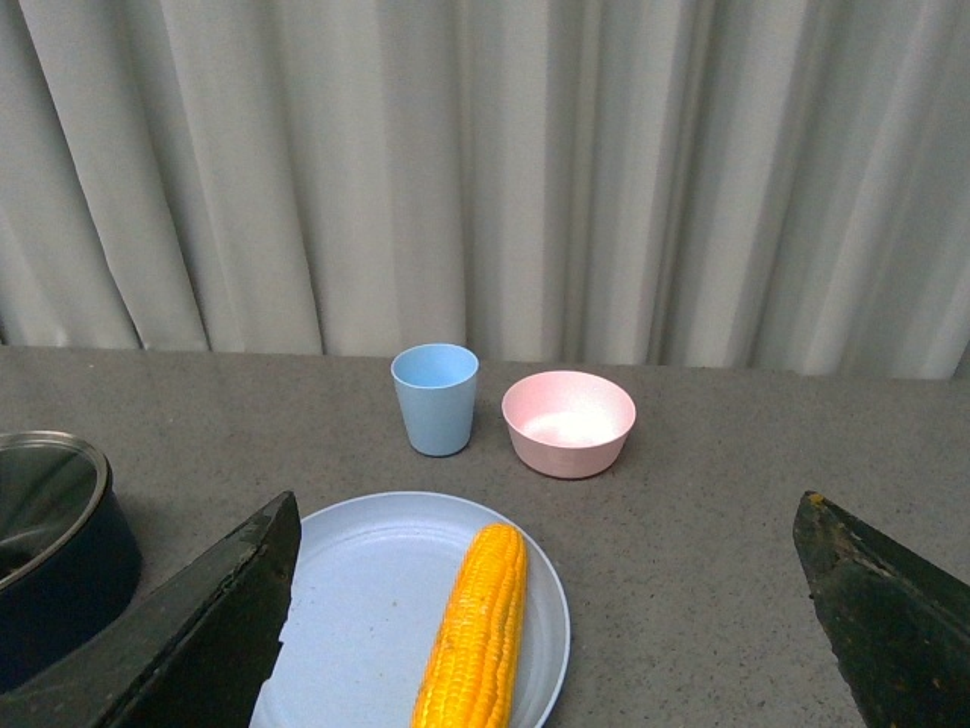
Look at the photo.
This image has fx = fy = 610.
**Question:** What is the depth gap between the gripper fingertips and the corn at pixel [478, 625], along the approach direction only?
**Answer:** 14.8 cm along the approach axis.

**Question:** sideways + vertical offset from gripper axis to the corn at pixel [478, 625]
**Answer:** Shift 1.3 cm to the left and 22.7 cm down.

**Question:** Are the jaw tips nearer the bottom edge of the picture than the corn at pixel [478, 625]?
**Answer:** No.

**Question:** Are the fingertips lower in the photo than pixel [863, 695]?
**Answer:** No.

